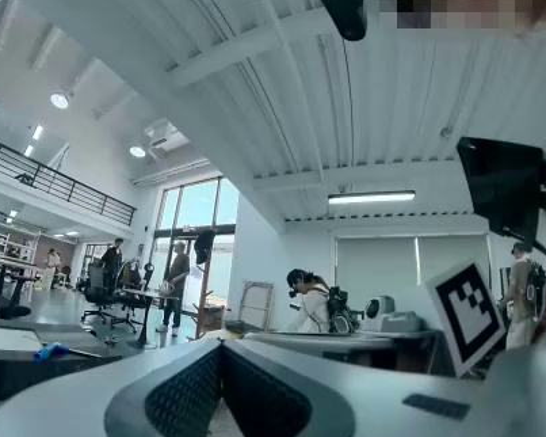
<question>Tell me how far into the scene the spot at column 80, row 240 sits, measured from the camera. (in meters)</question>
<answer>5.80</answer>
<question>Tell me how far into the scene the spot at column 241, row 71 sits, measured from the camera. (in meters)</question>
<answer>1.59</answer>
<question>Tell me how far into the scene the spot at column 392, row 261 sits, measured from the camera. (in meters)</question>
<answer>4.31</answer>
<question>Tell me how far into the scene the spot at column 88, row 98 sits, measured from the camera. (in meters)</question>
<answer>4.25</answer>
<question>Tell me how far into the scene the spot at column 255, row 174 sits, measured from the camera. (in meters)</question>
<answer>3.12</answer>
